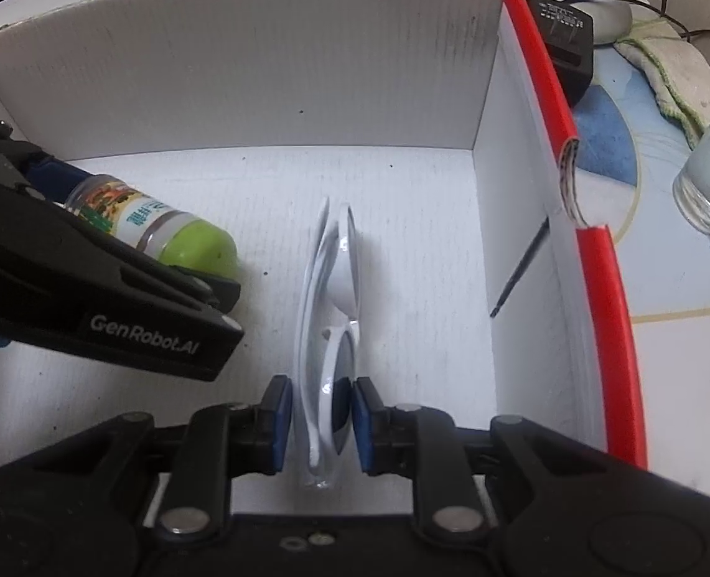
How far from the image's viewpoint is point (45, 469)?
0.06 metres

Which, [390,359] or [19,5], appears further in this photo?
[19,5]

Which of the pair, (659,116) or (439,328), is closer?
(439,328)

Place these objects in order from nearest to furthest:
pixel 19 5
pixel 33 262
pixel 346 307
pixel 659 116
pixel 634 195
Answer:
1. pixel 33 262
2. pixel 346 307
3. pixel 634 195
4. pixel 659 116
5. pixel 19 5

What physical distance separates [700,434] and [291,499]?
19.9cm

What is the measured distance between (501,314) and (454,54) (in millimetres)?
117

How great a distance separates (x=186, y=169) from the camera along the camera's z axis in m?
0.24

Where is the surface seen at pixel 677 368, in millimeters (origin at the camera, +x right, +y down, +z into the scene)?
(164, 41, 191)

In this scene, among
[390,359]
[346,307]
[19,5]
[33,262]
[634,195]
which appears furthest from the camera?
[19,5]

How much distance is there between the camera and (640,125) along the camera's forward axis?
26.1 cm

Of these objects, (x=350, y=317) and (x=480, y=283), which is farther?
(x=480, y=283)

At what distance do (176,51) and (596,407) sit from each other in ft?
0.71

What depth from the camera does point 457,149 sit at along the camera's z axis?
24.5cm

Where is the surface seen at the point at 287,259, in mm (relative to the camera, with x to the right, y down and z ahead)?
(-32, -14, 218)

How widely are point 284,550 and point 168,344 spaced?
82 mm

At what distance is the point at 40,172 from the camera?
162 mm

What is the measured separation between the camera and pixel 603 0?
0.933 ft

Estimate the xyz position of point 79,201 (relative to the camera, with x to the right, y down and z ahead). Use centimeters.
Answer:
(-12.5, -4.0, 18.2)

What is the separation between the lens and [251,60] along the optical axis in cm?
19.5

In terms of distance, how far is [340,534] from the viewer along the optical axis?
56 mm

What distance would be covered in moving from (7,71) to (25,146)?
8.1cm

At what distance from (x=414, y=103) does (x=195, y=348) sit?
0.526 feet

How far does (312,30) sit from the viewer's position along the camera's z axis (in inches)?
7.13
